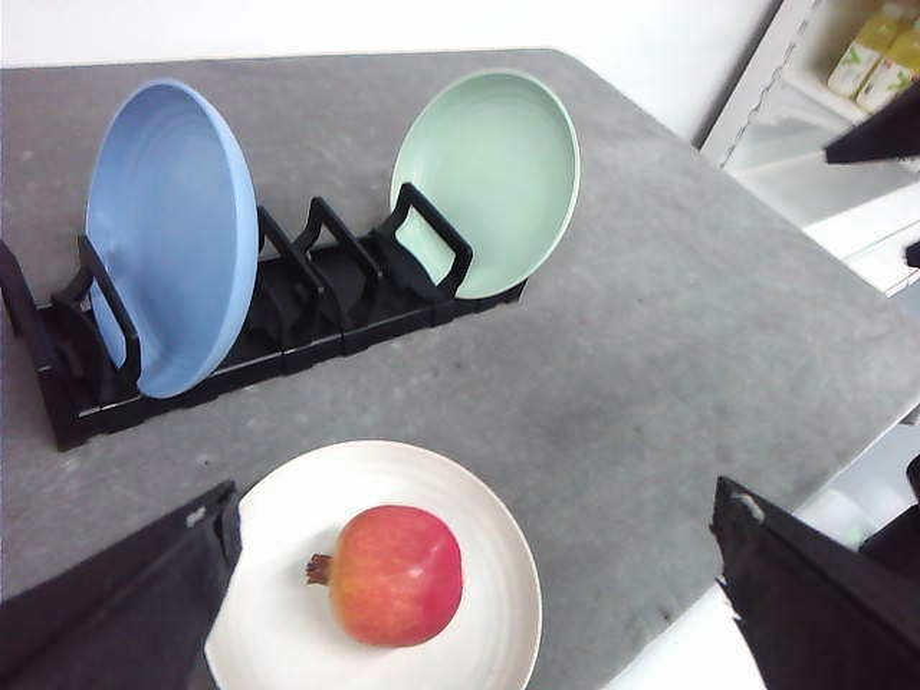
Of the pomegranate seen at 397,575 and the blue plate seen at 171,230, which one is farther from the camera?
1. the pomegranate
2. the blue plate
2
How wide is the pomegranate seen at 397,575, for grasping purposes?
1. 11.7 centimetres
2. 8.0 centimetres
2
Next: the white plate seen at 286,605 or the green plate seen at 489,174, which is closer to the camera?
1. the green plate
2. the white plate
2
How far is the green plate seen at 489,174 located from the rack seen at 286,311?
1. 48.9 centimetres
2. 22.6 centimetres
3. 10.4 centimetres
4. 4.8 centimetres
2
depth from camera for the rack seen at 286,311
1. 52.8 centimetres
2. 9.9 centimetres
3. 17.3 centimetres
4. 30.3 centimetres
1
